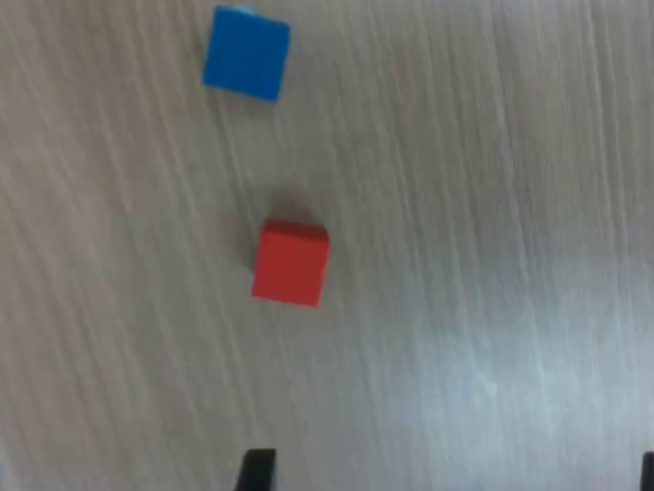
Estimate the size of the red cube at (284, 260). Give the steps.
Real size ≈ 2.4 cm
Opposite edges: (258, 256), (324, 267)
Apparent size = √((324 − 258)² + (267 − 256)²) = 67 px
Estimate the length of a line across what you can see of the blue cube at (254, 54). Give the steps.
Real size ≈ 2.5 cm
Opposite edges: (209, 45), (284, 61)
Apparent size = √((284 − 209)² + (61 − 45)²) = 77 px
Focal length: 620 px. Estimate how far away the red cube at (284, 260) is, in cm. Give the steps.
Depth = focal length × real size ÷ apparent size = 620 × 2.4 ÷ 67 = 22.2 cm
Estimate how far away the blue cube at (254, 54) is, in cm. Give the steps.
Depth = focal length × real size ÷ apparent size = 620 × 2.5 ÷ 77 = 20.1 cm
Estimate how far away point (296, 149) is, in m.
0.239
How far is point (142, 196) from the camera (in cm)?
24.2
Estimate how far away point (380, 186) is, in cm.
24.4
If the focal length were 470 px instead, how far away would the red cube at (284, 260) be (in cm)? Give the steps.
Depth = focal length × real size ÷ apparent size = 470 × 2.4 ÷ 67 = 16.8 cm
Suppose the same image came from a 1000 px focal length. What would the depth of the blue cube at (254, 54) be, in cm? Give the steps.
Depth = focal length × real size ÷ apparent size = 1000 × 2.5 ÷ 77 = 32.5 cm
